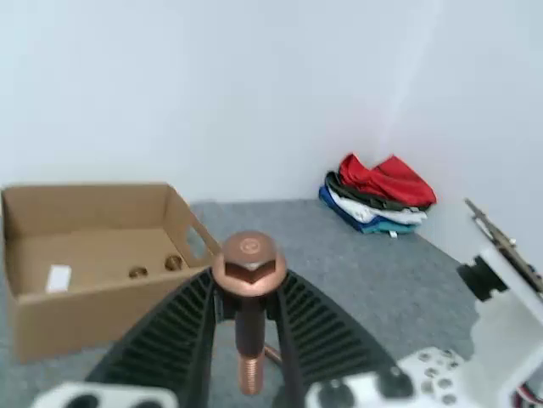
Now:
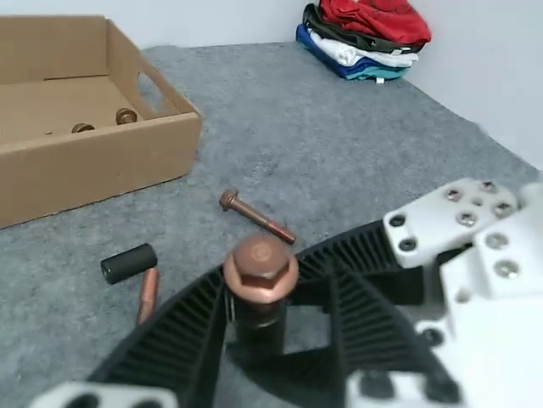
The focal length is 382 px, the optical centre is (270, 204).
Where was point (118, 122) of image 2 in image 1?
[166, 266]
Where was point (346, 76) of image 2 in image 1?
[362, 230]
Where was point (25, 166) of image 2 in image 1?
[96, 302]
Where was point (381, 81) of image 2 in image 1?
[394, 235]
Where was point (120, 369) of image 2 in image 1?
on the gripper
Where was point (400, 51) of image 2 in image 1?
[410, 210]
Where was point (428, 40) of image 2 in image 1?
[434, 202]
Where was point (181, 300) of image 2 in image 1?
on the gripper
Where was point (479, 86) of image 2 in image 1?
[485, 243]
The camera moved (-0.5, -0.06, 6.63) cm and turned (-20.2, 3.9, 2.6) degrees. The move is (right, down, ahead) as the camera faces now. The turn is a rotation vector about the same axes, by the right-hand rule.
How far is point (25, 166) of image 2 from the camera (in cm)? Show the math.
In image 1: (96, 302)
Lens distortion: small
With the camera's turn undone = (96, 302) rotated by (20.2, -3.9, -2.6) degrees = (71, 174)
Parallax in x = 71 - 25 = 46 px
Pixels from centre = 71 - 270 = -199 px
Depth = (focal length * move right - pixels from centre * move ahead) / parallax = (382 * (-0.5) - (-199) * 6.63) / 46 = (-191 - (-1319.37)) / 46 = 1128.37 / 46 = 24.5 cm
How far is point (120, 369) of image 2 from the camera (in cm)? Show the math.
In image 1: it moves with the camera, so can't triangulate
Depth by eye ~ 8.3 cm
